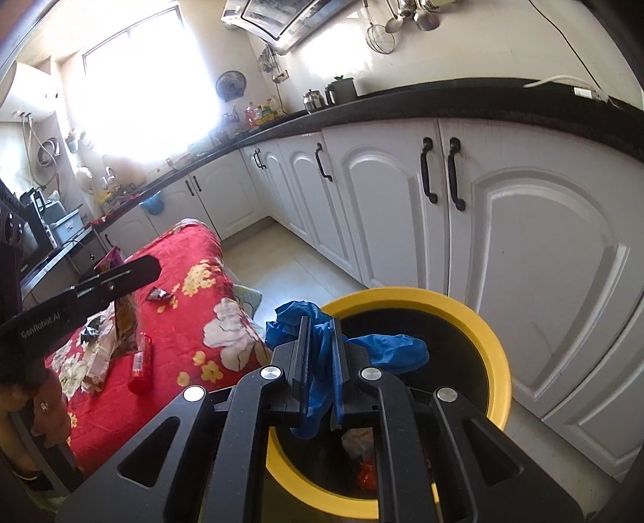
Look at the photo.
Work out how far point column 349, row 334 is from the camera's viewpoint. (in centimeters) Digits only.
Answer:
32.6
What is the distance between the camera and point column 420, row 205? (in centimeters) Digits only.
Answer:
46.1
So which is further, point column 480, row 194 or point column 224, row 90?
Answer:
point column 224, row 90
Give me the depth of point column 475, row 334. (in centimeters) Digits only.
Answer:
21.8
In this image, which is closer: point column 345, row 394 or point column 312, row 366?
Answer:
point column 345, row 394
Determine the distance from point column 345, row 394 to point column 224, row 90. (in centimeters) Digits only.
Answer:
246.6
Checking: how far is point column 420, row 205 from point column 475, row 334? (in centimeters) Digits only.
Answer:
31.3
